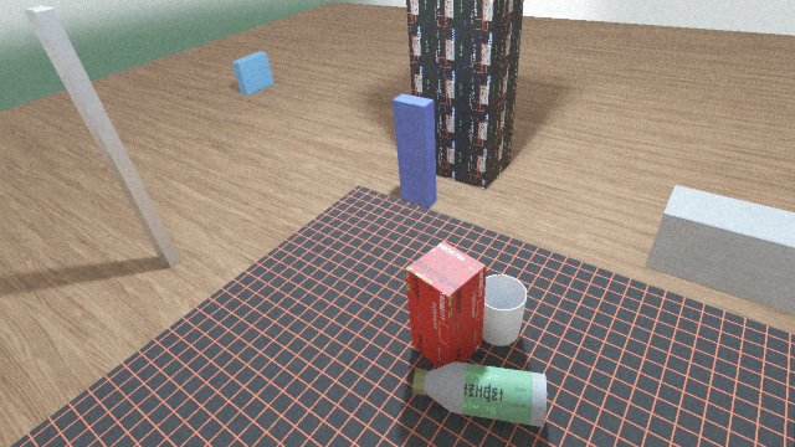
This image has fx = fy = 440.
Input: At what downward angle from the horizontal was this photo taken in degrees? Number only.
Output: 37
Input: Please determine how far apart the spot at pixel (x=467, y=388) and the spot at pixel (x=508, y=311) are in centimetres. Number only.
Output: 11
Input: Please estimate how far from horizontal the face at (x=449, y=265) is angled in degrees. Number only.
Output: 0
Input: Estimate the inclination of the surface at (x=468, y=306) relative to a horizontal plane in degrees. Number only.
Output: 90
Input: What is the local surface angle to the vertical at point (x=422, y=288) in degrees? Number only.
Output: 1
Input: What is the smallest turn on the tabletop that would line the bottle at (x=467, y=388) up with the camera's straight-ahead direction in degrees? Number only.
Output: 74
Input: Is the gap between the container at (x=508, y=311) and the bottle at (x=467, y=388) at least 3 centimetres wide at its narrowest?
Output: yes
